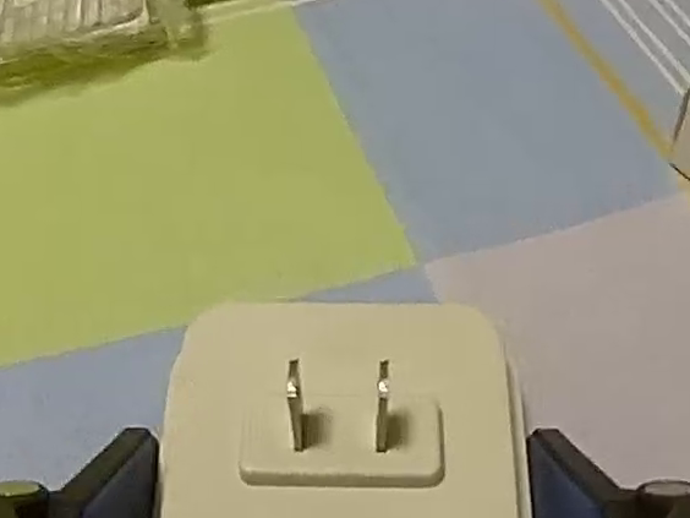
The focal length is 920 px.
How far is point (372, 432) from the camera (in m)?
0.14
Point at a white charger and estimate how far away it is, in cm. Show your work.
Position in the image: (341, 486)
Edge pixels: (159, 483), (526, 483)
Span in pixels = 526 − 159 = 367 px
Actual span ≈ 5.6 cm
Depth = focal length × actual span ÷ span in pixels = 920 × 5.6 ÷ 367 = 14.0 cm
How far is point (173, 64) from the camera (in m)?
0.24
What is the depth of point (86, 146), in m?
0.22
